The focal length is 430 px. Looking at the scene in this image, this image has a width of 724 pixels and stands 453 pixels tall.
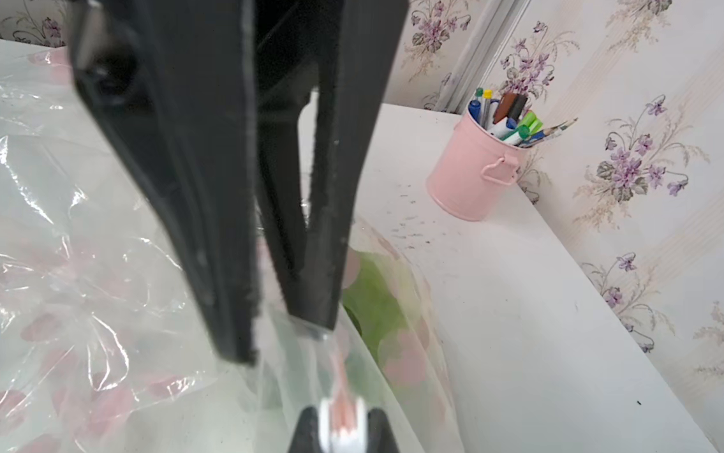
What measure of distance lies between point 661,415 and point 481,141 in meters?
0.32

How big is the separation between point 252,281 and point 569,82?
0.67m

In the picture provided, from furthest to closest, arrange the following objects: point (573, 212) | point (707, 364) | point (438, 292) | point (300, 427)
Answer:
point (573, 212), point (707, 364), point (438, 292), point (300, 427)

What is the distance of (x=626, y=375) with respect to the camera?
0.49m

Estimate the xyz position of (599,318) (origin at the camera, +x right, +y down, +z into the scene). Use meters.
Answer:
(0.286, 0.100, 0.543)

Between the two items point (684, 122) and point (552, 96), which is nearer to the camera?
point (684, 122)

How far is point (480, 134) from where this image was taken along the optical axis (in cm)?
50.4

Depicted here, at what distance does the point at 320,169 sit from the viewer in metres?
0.10

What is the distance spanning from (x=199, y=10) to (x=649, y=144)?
0.62m

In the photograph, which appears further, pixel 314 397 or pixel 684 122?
pixel 684 122

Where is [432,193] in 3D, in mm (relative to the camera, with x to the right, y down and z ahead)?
(93, -44, 580)

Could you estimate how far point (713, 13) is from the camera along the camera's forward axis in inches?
19.29

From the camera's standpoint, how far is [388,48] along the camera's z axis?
0.324 ft

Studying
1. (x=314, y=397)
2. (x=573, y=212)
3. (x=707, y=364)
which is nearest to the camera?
(x=314, y=397)

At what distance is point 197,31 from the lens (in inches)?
2.83

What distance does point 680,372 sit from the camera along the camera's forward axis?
52.8 centimetres

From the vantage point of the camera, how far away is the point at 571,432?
1.349 ft

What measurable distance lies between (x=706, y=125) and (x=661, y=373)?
276 millimetres

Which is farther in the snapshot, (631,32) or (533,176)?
(533,176)

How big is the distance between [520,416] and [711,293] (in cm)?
28.3

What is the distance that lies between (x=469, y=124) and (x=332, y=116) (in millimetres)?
449

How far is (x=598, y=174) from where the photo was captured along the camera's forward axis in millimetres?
607

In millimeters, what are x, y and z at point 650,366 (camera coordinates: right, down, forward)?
(328, 146, 520)
